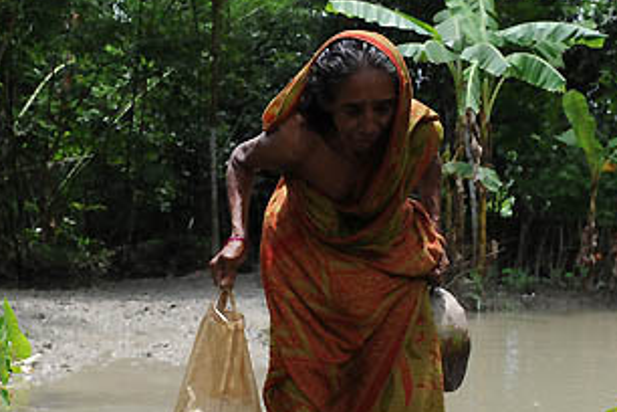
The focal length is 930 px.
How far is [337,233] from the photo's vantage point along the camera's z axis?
2.49 metres

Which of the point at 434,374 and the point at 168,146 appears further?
the point at 168,146

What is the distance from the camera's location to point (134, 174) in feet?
45.8

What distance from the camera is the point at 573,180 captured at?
13385 millimetres

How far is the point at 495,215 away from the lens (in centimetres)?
1439

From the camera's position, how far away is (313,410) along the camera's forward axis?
2.50m

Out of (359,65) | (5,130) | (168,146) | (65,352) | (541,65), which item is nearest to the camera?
(359,65)

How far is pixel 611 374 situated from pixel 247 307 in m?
3.85

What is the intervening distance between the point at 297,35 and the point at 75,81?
3583mm

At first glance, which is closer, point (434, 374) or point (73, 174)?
point (434, 374)

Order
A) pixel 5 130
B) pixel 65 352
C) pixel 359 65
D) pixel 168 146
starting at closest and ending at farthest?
1. pixel 359 65
2. pixel 65 352
3. pixel 5 130
4. pixel 168 146

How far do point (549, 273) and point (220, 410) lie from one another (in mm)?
12013

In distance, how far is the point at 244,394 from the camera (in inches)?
96.7

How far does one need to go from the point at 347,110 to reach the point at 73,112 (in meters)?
11.1

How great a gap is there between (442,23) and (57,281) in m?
5.86

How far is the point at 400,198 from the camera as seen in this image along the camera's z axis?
2456 millimetres

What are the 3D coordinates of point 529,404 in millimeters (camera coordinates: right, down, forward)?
(1258, 1139, 5401)

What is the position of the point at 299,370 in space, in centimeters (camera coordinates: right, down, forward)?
(-3, 45, 252)

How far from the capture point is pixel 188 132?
46.6 ft

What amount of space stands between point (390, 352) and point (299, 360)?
246mm

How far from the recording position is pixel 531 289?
12.4 m

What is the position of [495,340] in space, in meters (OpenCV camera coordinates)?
(1.62, 1.17, 8.22)
